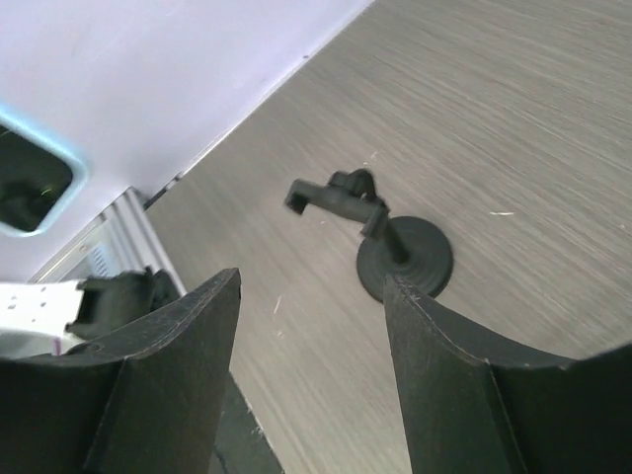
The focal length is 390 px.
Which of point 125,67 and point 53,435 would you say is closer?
point 53,435

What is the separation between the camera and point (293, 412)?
0.436 meters

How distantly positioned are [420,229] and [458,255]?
0.052 m

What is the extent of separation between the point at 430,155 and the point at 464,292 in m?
0.187

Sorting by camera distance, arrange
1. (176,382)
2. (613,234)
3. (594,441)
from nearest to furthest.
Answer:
(594,441) → (176,382) → (613,234)

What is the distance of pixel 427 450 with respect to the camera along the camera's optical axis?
0.090 m

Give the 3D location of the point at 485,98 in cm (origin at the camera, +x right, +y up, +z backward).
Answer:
(22.2, 18.3, -50.7)

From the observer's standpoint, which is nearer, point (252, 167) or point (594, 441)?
point (594, 441)

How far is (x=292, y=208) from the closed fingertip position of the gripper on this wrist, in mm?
155

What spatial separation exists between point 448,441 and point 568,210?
420 mm

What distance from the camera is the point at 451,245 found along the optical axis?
44.5 centimetres

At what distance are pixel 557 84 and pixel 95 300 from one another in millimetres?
604

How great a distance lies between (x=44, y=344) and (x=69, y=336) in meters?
0.292

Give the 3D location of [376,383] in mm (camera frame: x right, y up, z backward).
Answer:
(64, -159, -416)

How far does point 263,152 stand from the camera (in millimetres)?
621

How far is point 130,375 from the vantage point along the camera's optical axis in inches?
2.44

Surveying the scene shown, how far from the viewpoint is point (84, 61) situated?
53.8cm

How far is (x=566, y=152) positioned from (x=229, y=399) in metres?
0.492

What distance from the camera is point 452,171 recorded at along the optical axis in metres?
0.482

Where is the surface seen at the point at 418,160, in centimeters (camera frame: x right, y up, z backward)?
(13.2, 10.0, -50.7)

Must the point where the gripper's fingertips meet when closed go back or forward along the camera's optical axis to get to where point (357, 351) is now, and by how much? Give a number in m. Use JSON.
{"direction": "forward", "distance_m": 0.287}

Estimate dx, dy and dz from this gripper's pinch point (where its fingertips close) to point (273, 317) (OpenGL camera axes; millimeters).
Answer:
(-54, -85, -345)

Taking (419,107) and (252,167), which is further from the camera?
(252,167)

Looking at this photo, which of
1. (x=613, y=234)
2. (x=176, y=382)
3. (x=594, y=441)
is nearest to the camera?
(x=594, y=441)

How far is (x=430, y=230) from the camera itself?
1.475 feet

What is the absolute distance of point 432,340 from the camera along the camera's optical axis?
8.6 cm

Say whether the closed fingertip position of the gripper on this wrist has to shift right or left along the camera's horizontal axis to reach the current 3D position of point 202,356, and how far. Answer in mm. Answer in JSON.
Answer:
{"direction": "left", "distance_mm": 27}
